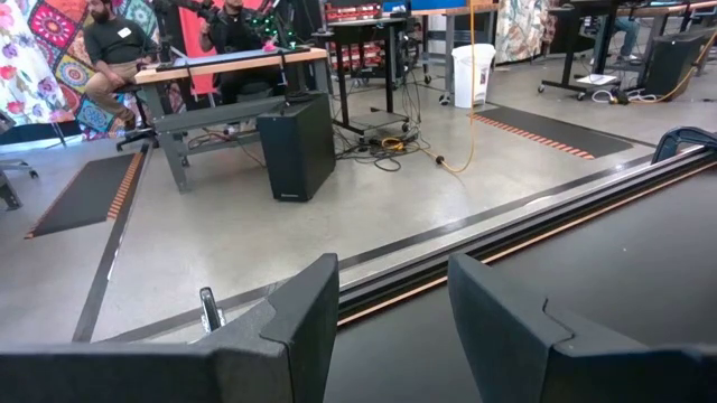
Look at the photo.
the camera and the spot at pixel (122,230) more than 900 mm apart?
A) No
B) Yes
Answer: B
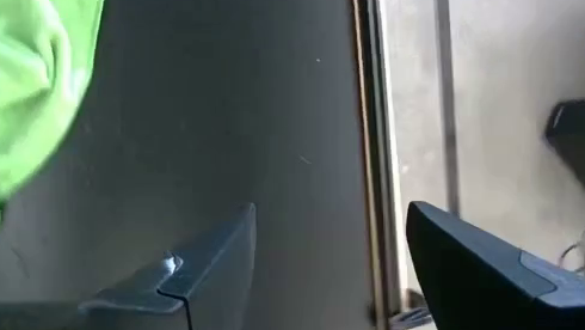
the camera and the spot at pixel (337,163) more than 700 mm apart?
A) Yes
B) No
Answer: B
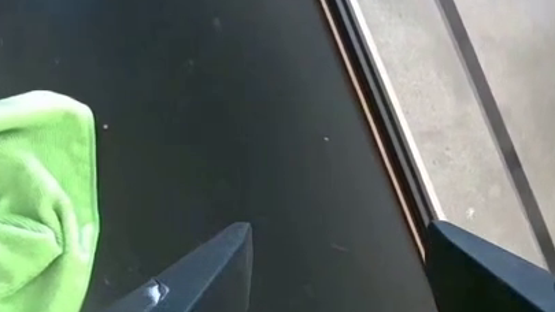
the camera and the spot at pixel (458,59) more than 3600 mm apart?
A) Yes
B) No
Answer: B
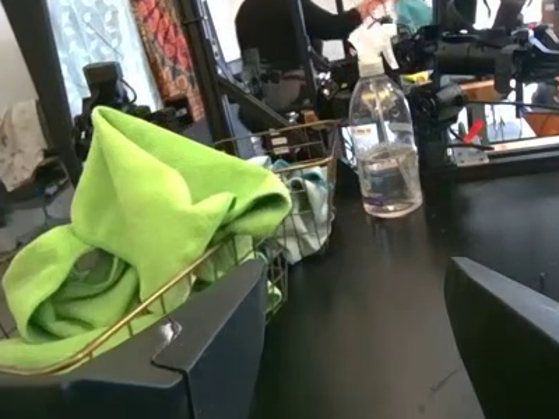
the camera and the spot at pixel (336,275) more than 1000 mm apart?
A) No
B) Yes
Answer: A
